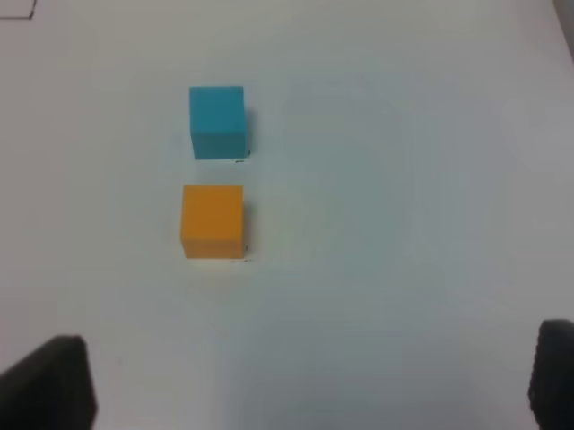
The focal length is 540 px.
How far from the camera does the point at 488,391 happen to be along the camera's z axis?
36.4 centimetres

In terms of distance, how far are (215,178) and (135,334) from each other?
0.428ft

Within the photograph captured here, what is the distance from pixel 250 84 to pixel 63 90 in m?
0.15

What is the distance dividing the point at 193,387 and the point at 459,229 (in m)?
0.23

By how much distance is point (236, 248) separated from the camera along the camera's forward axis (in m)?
0.38

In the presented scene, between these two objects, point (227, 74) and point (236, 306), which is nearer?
point (236, 306)

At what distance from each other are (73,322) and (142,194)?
0.339 feet

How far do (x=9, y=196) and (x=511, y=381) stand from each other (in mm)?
376

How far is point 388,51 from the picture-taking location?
0.50 meters

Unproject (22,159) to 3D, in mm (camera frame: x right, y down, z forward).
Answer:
(-202, -42, 418)

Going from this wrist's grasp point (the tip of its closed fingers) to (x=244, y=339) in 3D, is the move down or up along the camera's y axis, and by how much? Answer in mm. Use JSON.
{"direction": "down", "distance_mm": 54}

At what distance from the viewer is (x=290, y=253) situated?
399 millimetres

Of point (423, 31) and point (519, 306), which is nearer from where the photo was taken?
point (519, 306)

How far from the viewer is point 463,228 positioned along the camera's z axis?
1.373 feet

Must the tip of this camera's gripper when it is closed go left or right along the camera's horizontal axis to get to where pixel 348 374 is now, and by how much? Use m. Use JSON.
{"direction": "right", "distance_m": 0.037}

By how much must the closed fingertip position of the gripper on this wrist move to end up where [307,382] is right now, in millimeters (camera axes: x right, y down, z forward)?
(9, 79, 239)

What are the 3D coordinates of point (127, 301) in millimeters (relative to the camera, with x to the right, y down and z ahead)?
(-110, 59, 375)

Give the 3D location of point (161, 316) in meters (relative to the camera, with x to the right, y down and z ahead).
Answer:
(-0.086, 0.069, 0.372)

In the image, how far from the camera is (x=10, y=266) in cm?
38.0

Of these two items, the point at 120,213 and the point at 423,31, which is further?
the point at 423,31

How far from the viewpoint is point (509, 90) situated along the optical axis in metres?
0.48

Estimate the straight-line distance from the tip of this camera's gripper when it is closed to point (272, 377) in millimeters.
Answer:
251

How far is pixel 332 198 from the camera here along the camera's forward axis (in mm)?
423

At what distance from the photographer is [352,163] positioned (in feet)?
1.44

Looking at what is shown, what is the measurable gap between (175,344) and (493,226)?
0.25m
